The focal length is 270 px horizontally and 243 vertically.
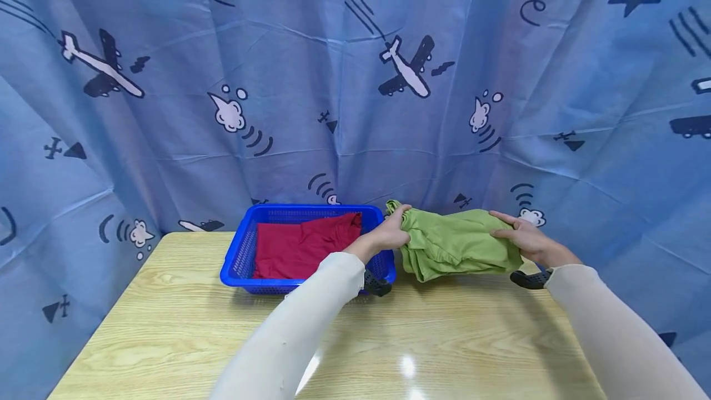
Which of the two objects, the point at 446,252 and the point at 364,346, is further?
the point at 446,252

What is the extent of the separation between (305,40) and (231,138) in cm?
27.8

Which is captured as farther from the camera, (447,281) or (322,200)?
(322,200)

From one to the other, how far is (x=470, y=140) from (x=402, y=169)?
183 mm

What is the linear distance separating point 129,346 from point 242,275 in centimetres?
23.1

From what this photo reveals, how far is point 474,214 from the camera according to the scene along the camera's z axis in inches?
24.28

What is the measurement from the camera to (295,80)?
551 millimetres

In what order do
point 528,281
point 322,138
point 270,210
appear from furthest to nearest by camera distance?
point 270,210 > point 322,138 > point 528,281

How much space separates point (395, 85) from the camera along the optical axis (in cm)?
57.9

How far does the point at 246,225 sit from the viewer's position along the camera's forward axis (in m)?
0.641

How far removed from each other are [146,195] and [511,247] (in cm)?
88.5

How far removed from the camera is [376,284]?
0.417 metres

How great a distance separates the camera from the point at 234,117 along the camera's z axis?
574 millimetres

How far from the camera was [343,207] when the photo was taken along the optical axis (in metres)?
0.720

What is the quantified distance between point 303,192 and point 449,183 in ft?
1.313

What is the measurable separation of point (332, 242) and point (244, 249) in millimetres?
212

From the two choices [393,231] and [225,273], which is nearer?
[393,231]

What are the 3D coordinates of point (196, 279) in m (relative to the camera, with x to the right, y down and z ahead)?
(-0.352, 0.208, 0.632)

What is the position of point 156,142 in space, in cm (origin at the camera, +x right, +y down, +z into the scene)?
(-43.4, -14.9, 61.5)

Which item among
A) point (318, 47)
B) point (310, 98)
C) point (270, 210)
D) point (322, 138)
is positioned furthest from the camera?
point (270, 210)

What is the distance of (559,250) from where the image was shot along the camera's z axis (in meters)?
0.450

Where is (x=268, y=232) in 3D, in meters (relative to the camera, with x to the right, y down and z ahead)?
(-0.197, 0.092, 0.692)

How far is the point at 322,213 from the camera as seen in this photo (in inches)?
28.80
